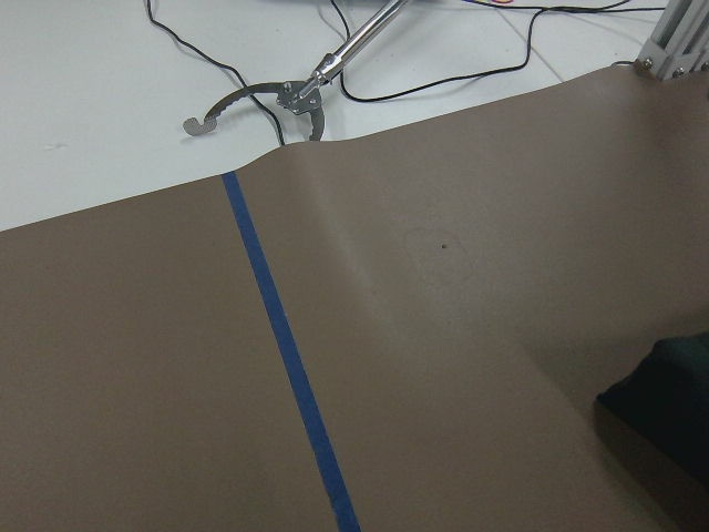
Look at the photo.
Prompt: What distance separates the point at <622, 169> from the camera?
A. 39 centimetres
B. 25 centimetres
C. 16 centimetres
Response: A

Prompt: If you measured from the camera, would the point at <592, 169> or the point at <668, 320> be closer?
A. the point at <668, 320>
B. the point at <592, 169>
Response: A

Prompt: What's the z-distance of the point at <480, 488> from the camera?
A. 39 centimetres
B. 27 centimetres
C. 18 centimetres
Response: B

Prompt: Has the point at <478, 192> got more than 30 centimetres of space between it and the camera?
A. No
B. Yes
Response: B

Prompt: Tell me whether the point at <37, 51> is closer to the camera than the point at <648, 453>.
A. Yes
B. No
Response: B

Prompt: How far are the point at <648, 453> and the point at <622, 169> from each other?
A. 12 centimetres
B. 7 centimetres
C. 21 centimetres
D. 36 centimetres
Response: C

